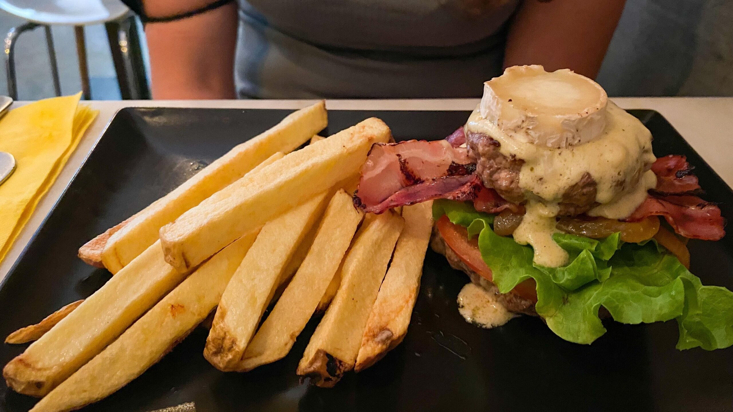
distance from camera to the thick cut french fry at (268, 193)? Tell me briefly.
Close to 220 mm.
What is the direct line distance between the tomato slice at (474, 256) and the cheese rind at (545, 106)? Tell me briefly.
Roughly 65 mm in a straight line.
Width of the thick cut french fry at (268, 193) greater than 40 mm?
No
If you measured the thick cut french fry at (268, 193) with a tape, what would you get along its longest side? Tell me briefly.
Probably 98 mm.
